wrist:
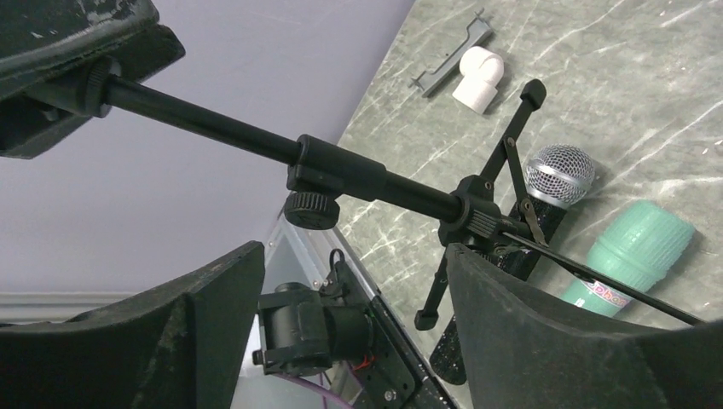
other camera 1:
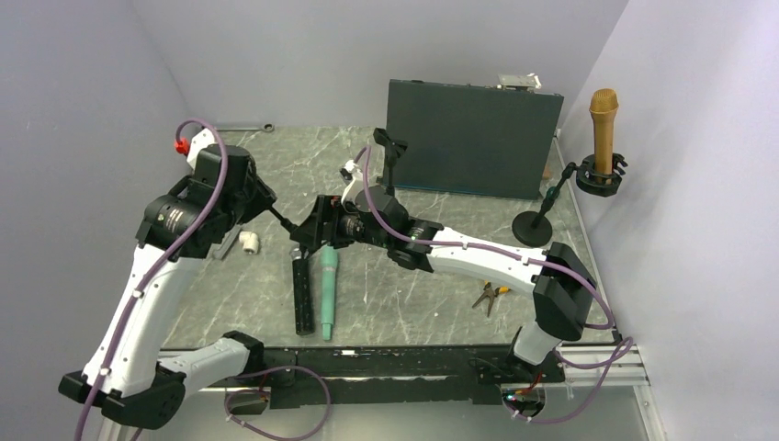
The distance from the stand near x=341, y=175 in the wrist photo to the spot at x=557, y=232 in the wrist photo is 24.2 centimetres.
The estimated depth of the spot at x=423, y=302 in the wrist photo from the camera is 41.0 centimetres.
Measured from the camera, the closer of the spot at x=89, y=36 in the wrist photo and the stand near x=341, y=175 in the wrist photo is the spot at x=89, y=36 in the wrist photo.
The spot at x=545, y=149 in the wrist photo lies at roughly 29.8 centimetres from the camera.
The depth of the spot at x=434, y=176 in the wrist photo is 43.2 centimetres.
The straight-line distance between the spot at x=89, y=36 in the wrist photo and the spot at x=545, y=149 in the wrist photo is 29.5 centimetres.
